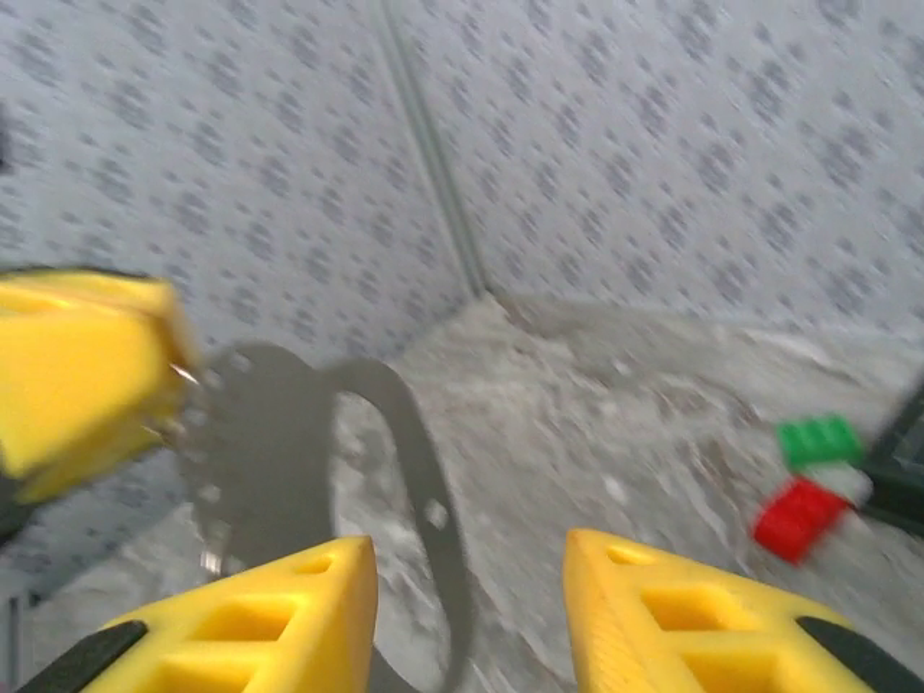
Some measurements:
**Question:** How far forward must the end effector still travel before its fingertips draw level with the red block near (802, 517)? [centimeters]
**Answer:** Around 21.1 centimeters forward.

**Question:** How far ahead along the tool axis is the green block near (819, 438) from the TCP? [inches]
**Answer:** 10.9 inches forward.

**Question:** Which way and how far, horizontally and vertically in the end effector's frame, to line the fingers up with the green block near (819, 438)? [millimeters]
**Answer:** It's 264 millimeters to the right and 166 millimeters down.

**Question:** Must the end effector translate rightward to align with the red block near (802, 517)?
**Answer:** Yes.

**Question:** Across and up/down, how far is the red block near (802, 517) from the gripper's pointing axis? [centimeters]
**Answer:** To center the red block near (802, 517) on the tool axis, the gripper moves 21.9 centimeters to the right and 18.3 centimeters down.

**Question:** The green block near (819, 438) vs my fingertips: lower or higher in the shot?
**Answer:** The green block near (819, 438) is higher in the shot.

